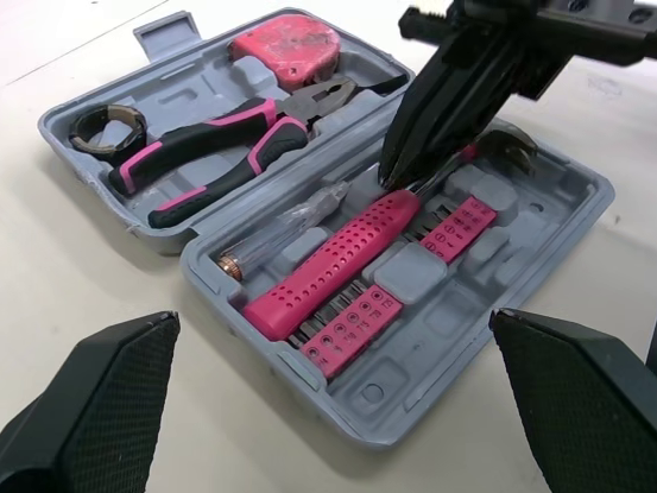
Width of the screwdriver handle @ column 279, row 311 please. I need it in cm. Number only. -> 1.9
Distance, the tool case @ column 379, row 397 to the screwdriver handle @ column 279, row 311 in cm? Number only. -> 5.1
